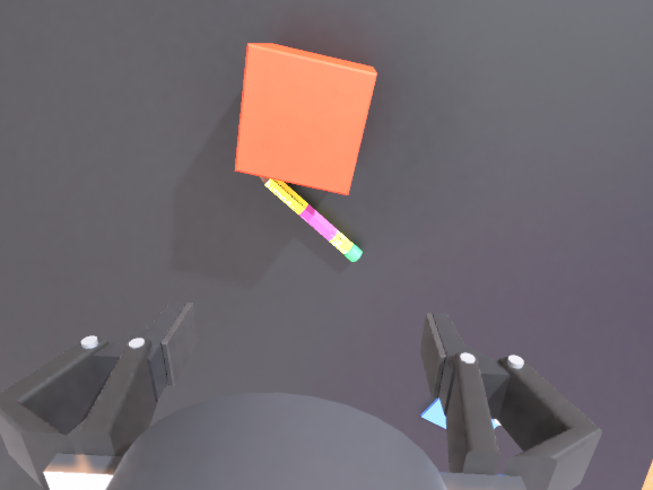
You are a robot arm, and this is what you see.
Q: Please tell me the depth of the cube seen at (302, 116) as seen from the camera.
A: ~18 centimetres
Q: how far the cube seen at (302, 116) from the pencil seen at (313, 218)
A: ~8 centimetres
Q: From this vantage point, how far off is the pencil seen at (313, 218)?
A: ~25 centimetres
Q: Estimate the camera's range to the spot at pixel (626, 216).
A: ~25 centimetres
